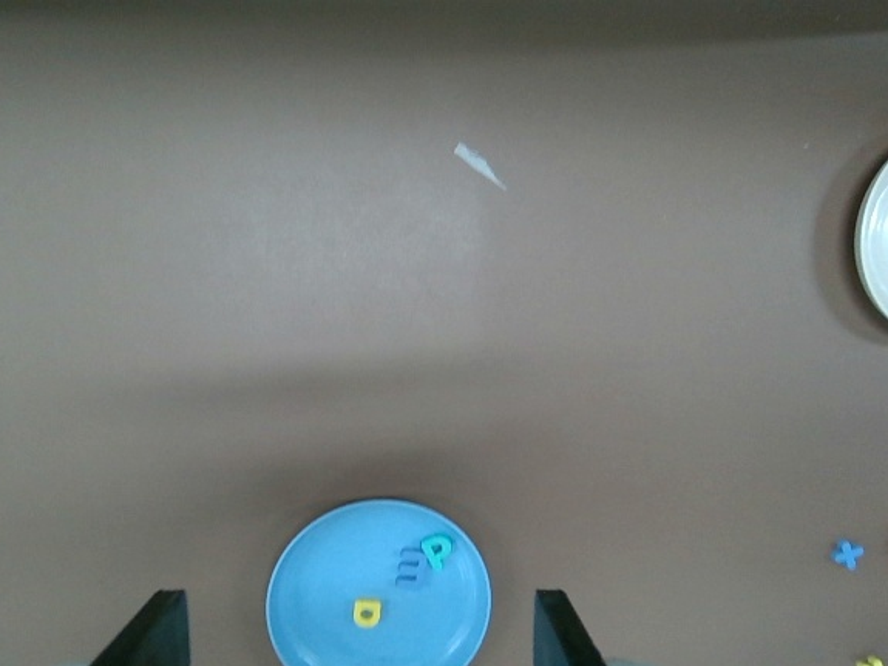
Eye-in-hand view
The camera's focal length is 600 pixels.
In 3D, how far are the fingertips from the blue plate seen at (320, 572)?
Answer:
15.5 inches
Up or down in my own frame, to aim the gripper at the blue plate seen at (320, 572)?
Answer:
down
